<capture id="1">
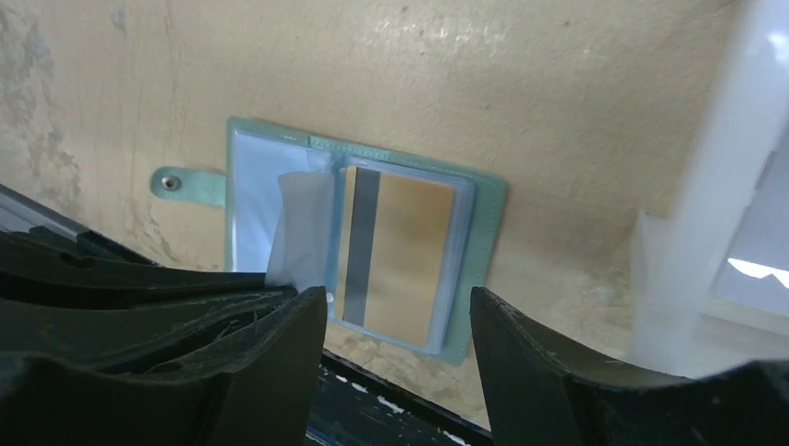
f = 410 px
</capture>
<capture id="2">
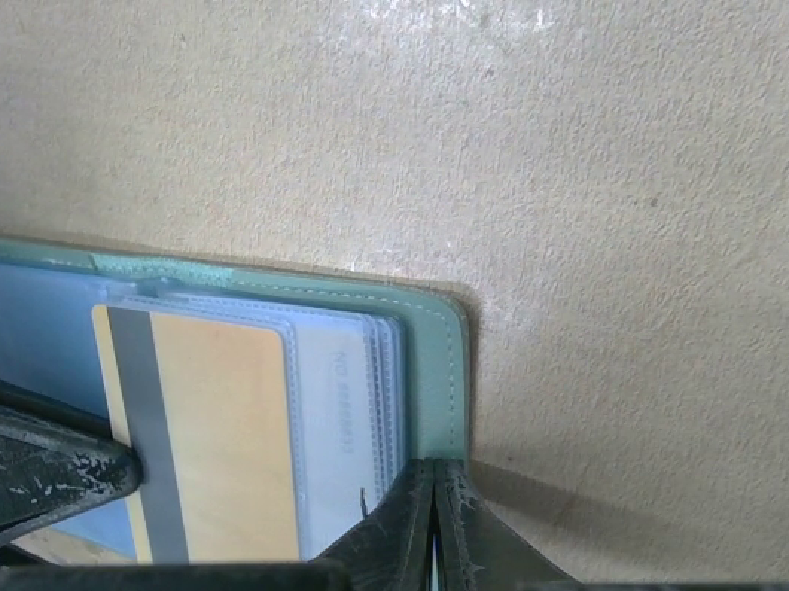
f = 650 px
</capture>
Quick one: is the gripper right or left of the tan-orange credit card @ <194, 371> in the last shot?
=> right
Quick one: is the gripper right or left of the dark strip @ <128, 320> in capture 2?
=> right
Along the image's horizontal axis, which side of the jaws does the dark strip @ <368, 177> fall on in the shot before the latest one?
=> left
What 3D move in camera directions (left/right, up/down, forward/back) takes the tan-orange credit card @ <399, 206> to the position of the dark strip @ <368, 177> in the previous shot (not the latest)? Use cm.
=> left: 1.5; up: 1.5; forward: 0.2
